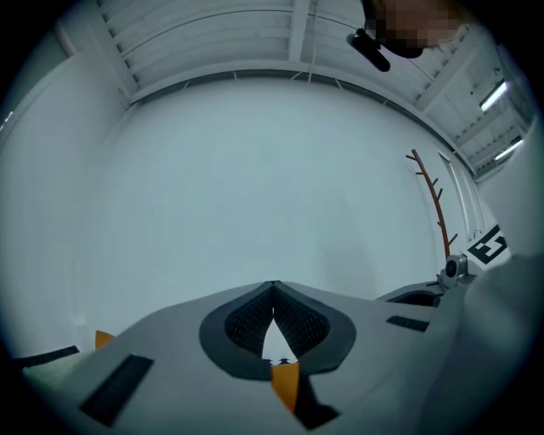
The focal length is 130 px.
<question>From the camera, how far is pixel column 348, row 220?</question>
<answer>Somewhere near 58.3 cm.</answer>
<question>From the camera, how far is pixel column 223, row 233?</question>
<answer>Somewhere near 53.3 cm.</answer>
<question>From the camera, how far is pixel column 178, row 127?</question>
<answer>Somewhere near 68.2 cm.</answer>
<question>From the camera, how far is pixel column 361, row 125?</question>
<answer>Somewhere near 85.1 cm.</answer>
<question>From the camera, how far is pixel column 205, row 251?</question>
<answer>Somewhere near 50.6 cm.</answer>
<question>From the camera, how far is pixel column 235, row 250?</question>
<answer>Somewhere near 51.7 cm.</answer>
